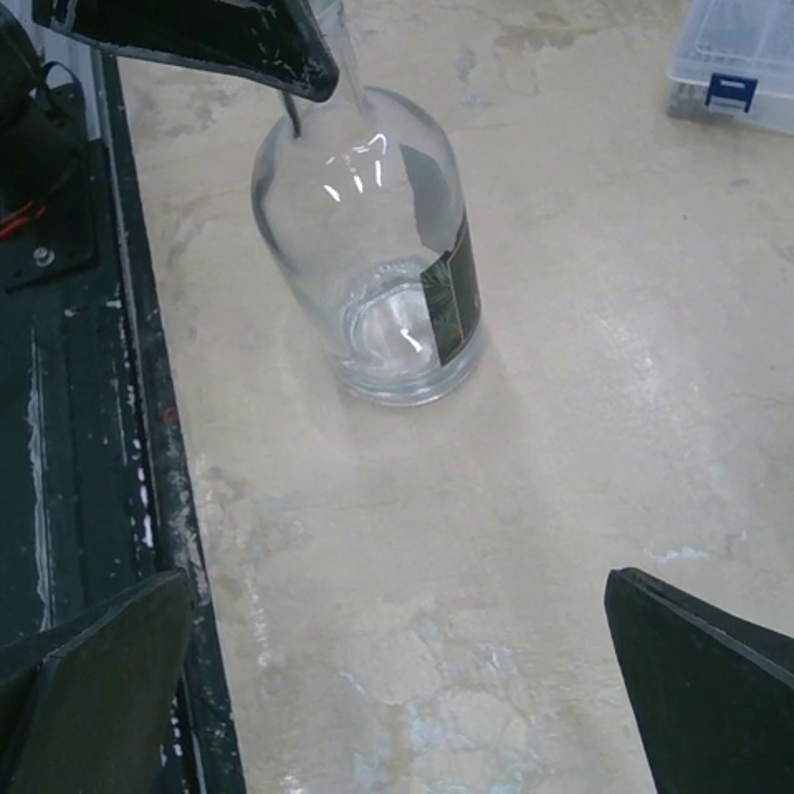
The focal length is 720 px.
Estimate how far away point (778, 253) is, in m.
0.410
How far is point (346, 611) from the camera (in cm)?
36.4
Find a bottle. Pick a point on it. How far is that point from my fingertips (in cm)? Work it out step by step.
Where the fingertips would meet: at (398, 583), depth ~ 14.6 cm
Bottle: at (354, 181), depth ~ 28.2 cm
Forward = object depth - fingertip depth = 28.2 - 14.6 = 13.6 cm
Right of the fingertips ~ -1.9 cm
Down from the fingertips ~ -12.4 cm
Distance = sqrt(forward**2 + right**2 + down**2) = sqrt(13.6**2 + (-1.9)**2 + (-12.4)**2) = 18.5 cm
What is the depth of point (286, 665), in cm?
35.7
